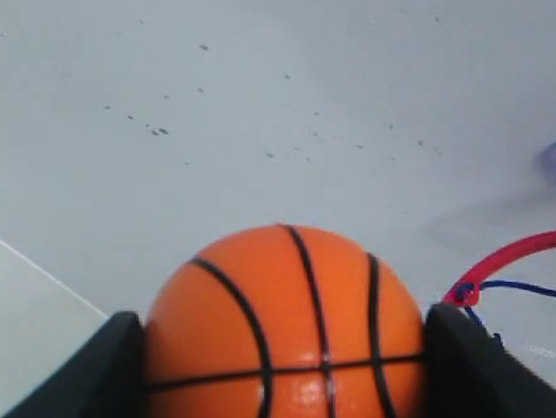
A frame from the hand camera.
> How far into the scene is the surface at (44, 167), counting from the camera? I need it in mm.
469 mm
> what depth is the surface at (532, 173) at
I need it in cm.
23.9 cm
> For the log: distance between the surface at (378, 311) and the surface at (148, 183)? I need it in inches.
12.5 in
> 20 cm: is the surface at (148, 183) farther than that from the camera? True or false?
True
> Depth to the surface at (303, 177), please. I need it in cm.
31.5 cm
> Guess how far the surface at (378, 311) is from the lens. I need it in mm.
106 mm
